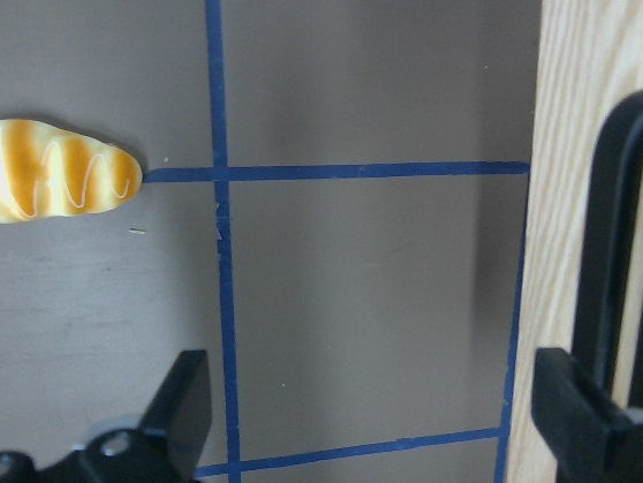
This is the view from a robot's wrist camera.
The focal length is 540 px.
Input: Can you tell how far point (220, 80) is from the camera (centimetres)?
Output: Around 34.7 cm.
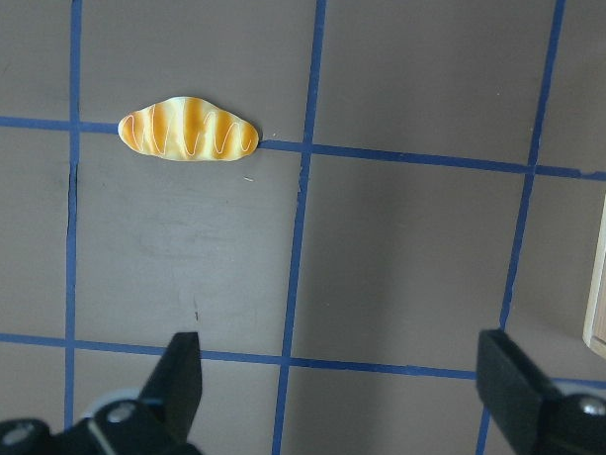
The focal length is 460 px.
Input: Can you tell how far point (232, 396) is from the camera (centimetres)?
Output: Around 52.3 cm.
